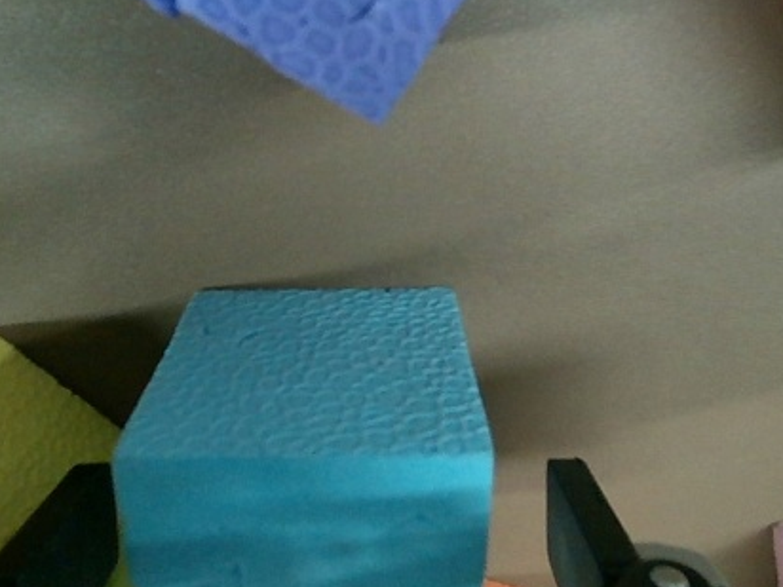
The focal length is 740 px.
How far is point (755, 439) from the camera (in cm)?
18.2
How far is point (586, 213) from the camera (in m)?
0.161
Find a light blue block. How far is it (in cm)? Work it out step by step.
Pixel: (306, 456)
Endpoints: (114, 473), (491, 473)
Size in the image = 491 - 114 = 377 px
Real size ≈ 5.7 cm
Depth = focal length · real size / size in the image = 740 · 5.7 / 377 = 11.2 cm
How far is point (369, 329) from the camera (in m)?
0.149
